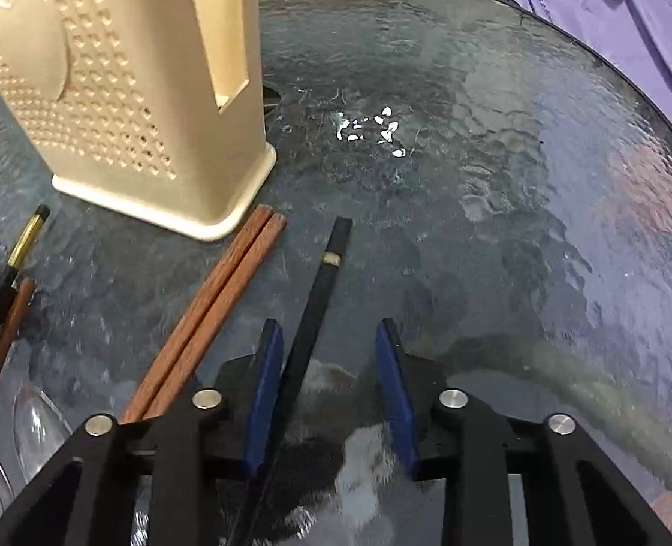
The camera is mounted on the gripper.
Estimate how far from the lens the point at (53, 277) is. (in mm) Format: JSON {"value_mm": 146}
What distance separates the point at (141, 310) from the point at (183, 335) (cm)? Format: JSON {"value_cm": 3.1}
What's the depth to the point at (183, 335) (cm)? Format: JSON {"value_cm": 12.6}
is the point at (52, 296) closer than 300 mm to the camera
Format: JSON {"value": true}
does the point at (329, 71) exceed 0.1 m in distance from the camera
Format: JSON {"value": true}
